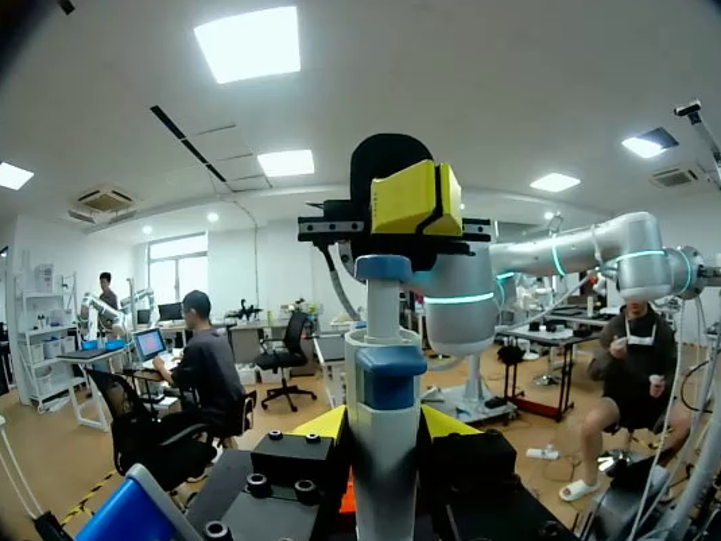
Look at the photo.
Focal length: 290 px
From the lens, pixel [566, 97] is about 1.55 metres away.
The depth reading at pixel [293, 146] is 2.69 metres.
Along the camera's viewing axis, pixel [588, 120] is 1.75 metres out.
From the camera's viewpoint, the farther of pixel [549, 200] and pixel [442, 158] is pixel [549, 200].
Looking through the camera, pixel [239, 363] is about 3.56 metres away.
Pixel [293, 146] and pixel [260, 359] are 2.21 metres apart.
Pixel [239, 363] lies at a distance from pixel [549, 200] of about 5.67 metres.
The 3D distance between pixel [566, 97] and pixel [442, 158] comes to 1.70 metres.
